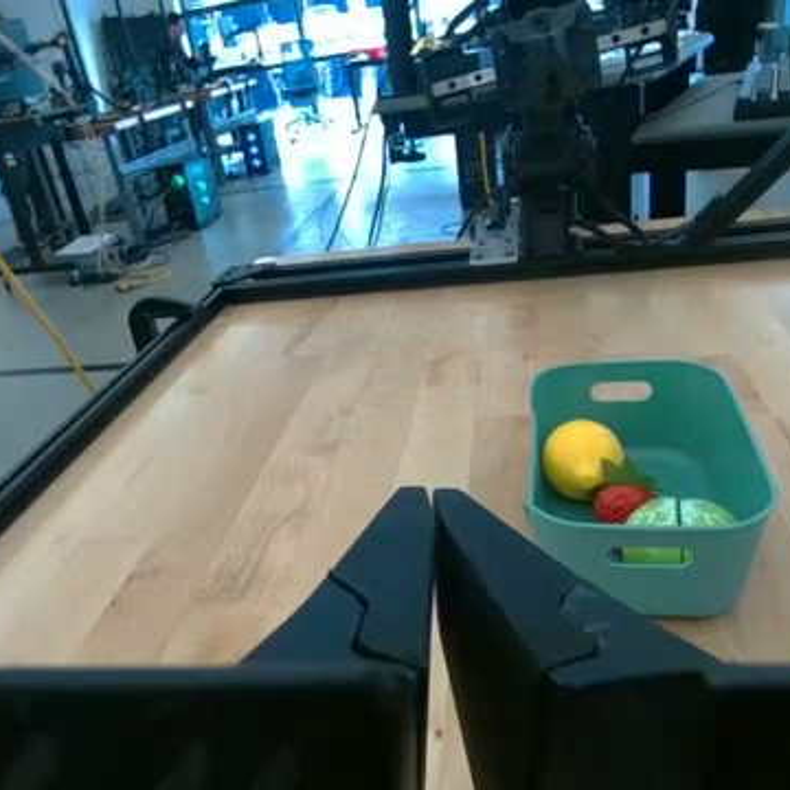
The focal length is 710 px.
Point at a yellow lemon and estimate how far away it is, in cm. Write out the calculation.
Pixel: (580, 446)
Endpoints: (552, 484), (608, 428)
Apparent span = √((608 − 552)² + (484 − 428)²) = 79 px
Physical span ≈ 4.2 cm
Depth = focal length × physical span ÷ apparent span = 710 × 4.2 ÷ 79 = 37.7 cm
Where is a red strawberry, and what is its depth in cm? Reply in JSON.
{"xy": [619, 497], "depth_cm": 34.4}
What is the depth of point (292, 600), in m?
0.360
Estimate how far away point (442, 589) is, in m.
0.091
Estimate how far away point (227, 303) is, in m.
0.791
